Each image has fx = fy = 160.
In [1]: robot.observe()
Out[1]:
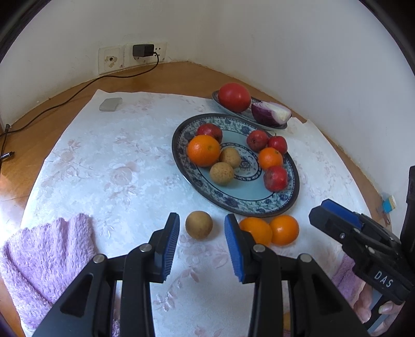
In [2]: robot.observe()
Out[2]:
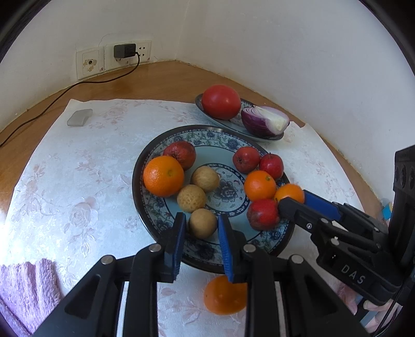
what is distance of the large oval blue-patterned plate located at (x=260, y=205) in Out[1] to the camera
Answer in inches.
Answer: It's 6.4 in away.
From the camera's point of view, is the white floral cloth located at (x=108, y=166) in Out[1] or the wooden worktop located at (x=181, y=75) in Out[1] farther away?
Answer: The wooden worktop, it's more distant.
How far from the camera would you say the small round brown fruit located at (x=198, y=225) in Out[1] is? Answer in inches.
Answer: It's roughly 4.8 in from the lens.
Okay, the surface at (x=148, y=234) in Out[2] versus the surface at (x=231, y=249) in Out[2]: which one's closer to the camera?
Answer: Pretty sure it's the surface at (x=231, y=249) in Out[2].
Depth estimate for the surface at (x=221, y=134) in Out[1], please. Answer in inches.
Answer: I'd say 7.5 in.
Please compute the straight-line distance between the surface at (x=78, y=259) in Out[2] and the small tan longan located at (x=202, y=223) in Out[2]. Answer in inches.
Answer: 4.4 in or so.
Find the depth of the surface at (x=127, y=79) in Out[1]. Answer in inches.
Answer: 13.1 in, roughly.
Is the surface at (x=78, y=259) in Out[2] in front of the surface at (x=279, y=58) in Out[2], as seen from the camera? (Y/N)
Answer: Y
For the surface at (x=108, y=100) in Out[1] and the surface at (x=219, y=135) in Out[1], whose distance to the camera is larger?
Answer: the surface at (x=108, y=100) in Out[1]
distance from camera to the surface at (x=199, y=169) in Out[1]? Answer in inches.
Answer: Somewhere near 6.9 in.
